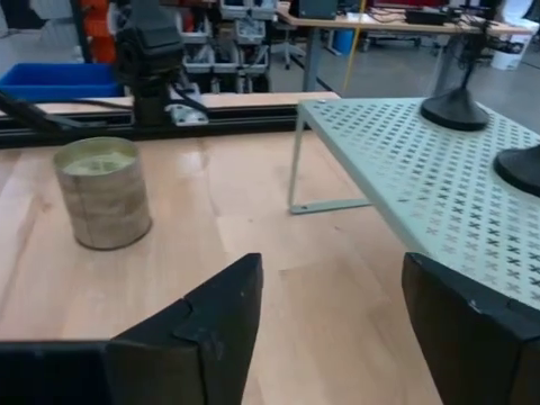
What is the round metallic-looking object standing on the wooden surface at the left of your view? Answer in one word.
Can
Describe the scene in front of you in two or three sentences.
I'm looking across a light wooden tabletop, with my dark gripper fingers at the bottom of the view. A cylindrical can stands on the left, and a pale perforated metal rack with black bases on top is on the right. Behind the table is a workshop-like room with a blue container, another desk and assorted equipment.
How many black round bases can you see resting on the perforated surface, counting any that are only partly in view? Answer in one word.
Two
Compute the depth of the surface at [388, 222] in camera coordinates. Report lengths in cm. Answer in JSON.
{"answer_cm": 23.2}
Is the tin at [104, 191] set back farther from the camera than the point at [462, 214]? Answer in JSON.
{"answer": true}
